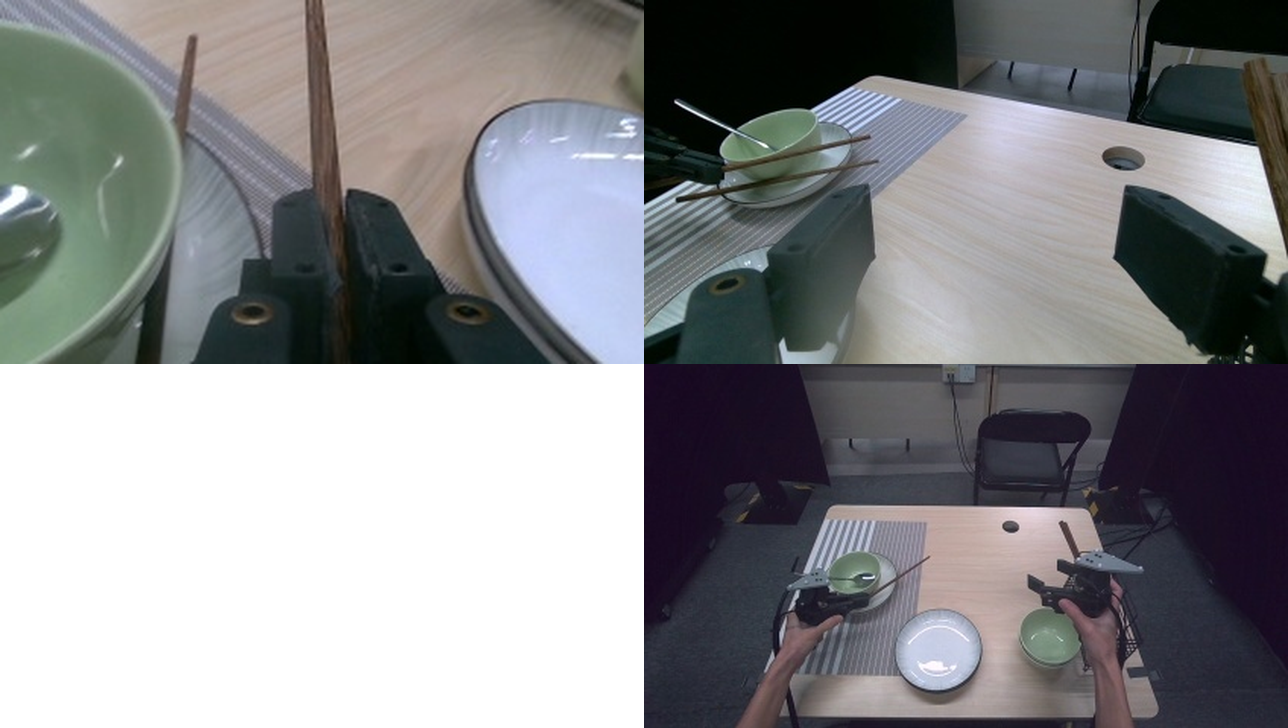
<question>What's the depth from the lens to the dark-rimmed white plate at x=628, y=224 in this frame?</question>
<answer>263 mm</answer>
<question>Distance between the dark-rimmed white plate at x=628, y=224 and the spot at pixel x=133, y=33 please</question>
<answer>286 mm</answer>
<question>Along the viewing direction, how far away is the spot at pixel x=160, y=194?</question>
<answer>132 mm</answer>
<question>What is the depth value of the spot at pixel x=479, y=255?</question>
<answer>197 mm</answer>
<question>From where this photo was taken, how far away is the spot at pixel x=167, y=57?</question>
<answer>283 mm</answer>
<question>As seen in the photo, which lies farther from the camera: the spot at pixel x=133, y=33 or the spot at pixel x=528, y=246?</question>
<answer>The spot at pixel x=133, y=33</answer>
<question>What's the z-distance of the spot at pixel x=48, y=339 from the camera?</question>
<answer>149 mm</answer>
